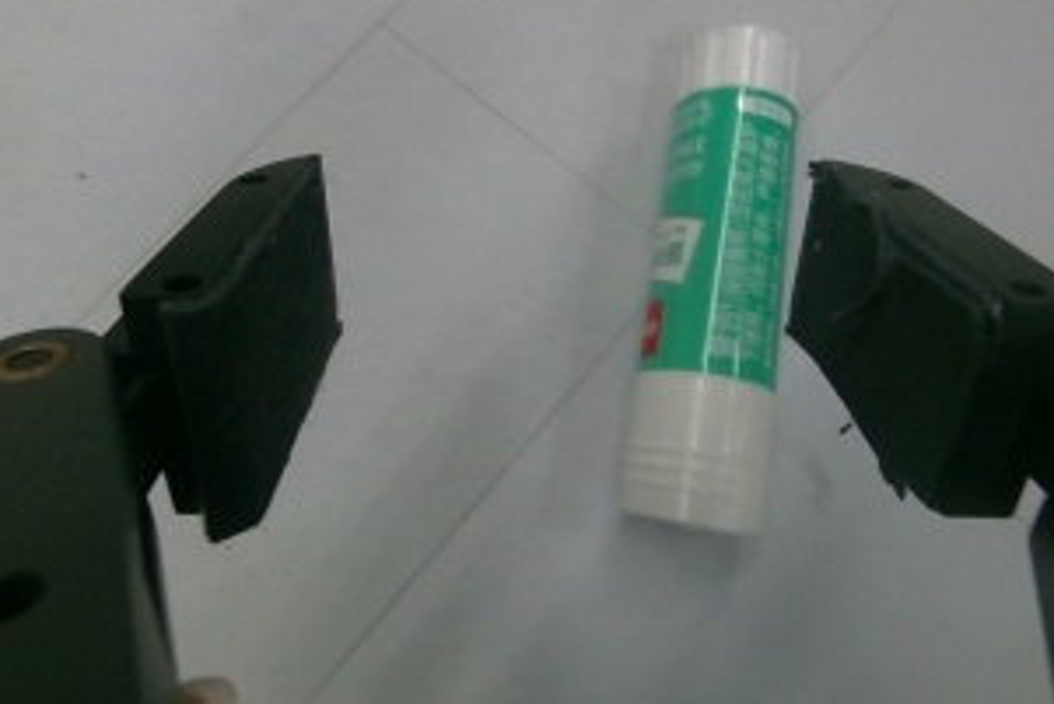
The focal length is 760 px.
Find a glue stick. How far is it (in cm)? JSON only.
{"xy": [712, 285], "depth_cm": 13.6}
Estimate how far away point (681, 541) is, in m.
0.146
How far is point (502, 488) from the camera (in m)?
0.151
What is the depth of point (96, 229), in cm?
17.4
